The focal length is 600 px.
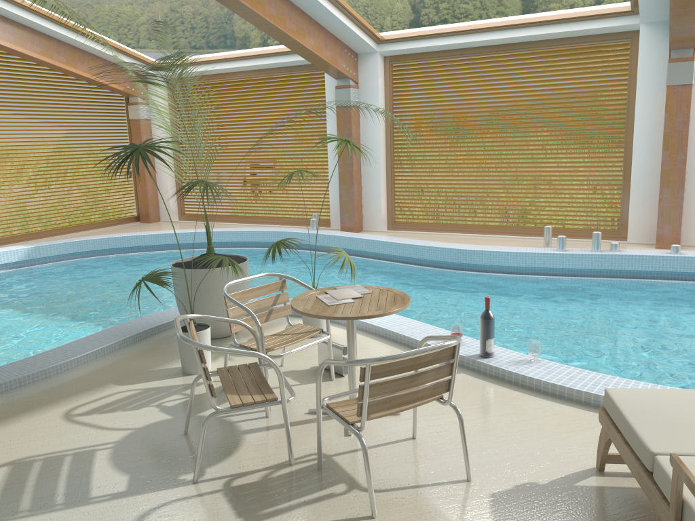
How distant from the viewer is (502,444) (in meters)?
3.24

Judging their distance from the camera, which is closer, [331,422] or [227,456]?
[227,456]

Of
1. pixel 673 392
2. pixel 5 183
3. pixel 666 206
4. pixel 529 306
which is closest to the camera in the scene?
pixel 673 392

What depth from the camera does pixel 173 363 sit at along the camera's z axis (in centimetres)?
461

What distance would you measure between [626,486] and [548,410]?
82cm

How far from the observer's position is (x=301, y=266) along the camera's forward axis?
9284mm

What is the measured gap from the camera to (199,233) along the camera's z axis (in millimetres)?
10981

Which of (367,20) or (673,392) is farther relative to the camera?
(367,20)

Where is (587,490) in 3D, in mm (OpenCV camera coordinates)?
(1119, 1072, 2808)

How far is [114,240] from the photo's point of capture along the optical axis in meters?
10.7

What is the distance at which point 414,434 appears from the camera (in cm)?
333

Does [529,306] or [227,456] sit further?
[529,306]

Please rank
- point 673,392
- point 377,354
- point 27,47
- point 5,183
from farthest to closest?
point 5,183 > point 27,47 > point 377,354 > point 673,392

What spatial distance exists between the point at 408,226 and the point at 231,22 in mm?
10218

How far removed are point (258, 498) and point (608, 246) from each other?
729 cm

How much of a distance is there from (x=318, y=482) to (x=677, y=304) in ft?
17.3

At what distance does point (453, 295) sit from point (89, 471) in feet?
16.3

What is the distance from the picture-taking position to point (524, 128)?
9.69 metres

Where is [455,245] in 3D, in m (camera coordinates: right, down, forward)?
(1.56, -0.22, 8.73)

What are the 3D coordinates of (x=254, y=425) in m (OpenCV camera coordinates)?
(-0.55, 0.98, 3.56)

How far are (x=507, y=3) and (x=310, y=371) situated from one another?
15263 mm

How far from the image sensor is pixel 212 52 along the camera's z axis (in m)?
17.6

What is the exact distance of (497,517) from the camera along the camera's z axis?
2.63 meters
